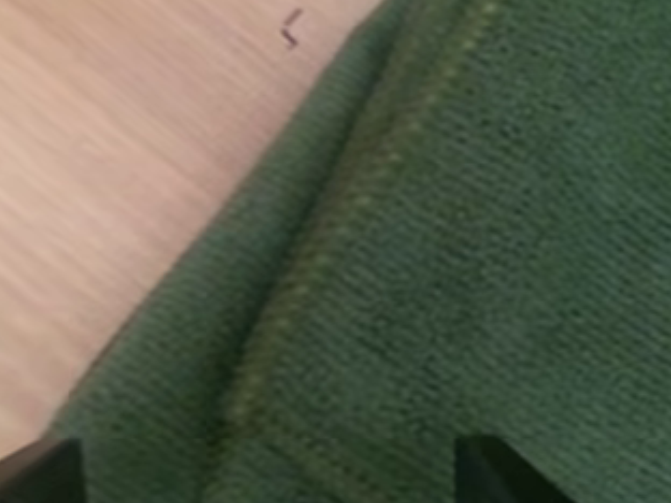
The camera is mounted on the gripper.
(1) How far is point (x=422, y=415) from point (x=502, y=123)?
a: 2.8 cm
b: 5.2 cm
Solution: b
(2) What's the z-distance of point (x=657, y=44) from the camera?
a: 6.8 cm
b: 3.1 cm
c: 14.9 cm
d: 1.4 cm
Solution: c
(3) How far is point (x=91, y=35) from where the picture was taken?
a: 9.0 cm
b: 2.2 cm
c: 4.5 cm
d: 18.1 cm
Solution: d
(4) Please compute the straight-line distance between point (x=629, y=370) and point (x=91, y=35).
a: 28.3 cm
b: 12.9 cm
Solution: b
(5) How far away from the viewer does point (x=310, y=104) sit?
a: 26.5 cm
b: 10.3 cm
c: 16.5 cm
d: 6.4 cm
Solution: c
(6) Find the distance between point (x=644, y=458) and the camera.
a: 21.3 cm
b: 13.8 cm
Solution: b
(7) Could you estimate how far point (x=629, y=370) is from the camera?
a: 29.7 cm
b: 6.7 cm
c: 14.1 cm
Solution: c
